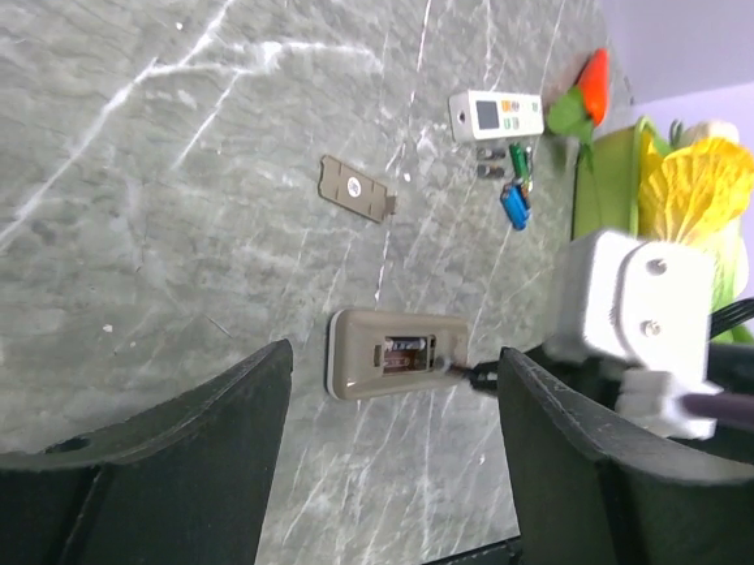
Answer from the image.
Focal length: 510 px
- Cropping away the half of the image without the blue battery at (513, 201), which half would be kept, right or left? Return JSON.
- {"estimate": "right"}
- From the camera's view, to sweep the remote control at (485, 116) away from the gripper, do you sweep to the right? Return JSON.
- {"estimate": "yes"}
- If the image gets a direction arrow showing which way the remote control must move to reach the gripper, does it point left or right? Return JSON.
- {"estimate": "left"}
